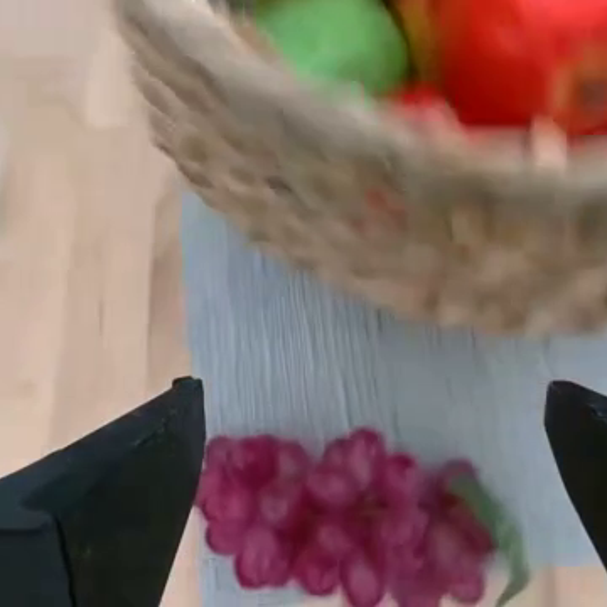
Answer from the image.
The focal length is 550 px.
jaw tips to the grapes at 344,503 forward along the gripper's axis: 7.4 centimetres.
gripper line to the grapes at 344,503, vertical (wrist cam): 8.8 centimetres down.
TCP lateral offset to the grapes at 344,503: 0.6 centimetres left.
